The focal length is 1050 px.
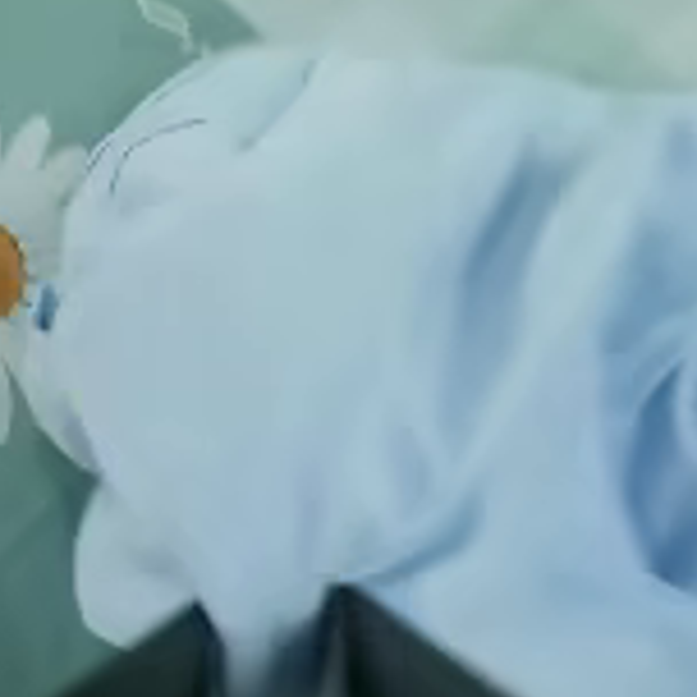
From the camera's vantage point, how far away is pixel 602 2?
13.76 inches

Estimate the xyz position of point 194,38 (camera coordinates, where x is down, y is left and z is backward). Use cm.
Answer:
(-10.8, 5.4, -37.3)

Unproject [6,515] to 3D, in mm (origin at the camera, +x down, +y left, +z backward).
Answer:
(62, 127, -380)

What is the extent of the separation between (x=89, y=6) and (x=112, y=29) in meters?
0.012

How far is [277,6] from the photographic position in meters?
0.369

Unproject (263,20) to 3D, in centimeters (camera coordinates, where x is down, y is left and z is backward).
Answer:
(-11.3, 3.0, -36.9)

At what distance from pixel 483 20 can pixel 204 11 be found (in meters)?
0.097

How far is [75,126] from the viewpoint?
380 mm

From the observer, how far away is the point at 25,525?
1.244 feet

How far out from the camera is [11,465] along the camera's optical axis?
0.380 metres

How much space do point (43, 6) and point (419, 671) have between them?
31.3 centimetres

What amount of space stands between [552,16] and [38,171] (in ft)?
0.610

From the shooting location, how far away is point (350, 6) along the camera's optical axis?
0.364 meters

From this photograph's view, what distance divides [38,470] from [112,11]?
0.168 meters

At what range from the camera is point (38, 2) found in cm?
38.4

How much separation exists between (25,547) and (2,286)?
98 mm

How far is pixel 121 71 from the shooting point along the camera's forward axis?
37.7cm

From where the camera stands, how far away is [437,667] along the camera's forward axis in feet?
0.499
